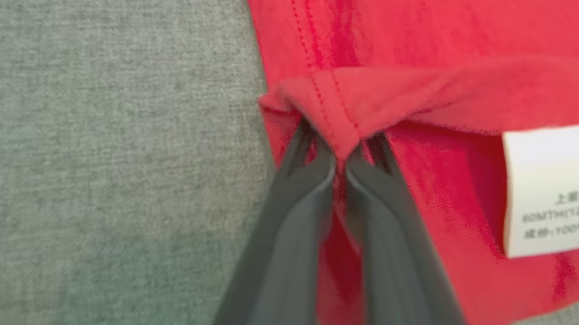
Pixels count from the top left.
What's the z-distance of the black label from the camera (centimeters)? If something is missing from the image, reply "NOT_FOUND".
NOT_FOUND
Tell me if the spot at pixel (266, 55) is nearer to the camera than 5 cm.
no
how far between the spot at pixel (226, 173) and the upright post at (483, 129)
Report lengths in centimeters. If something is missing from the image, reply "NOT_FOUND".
NOT_FOUND
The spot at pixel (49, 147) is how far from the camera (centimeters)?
10.8
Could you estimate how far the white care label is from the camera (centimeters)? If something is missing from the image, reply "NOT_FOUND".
10.3
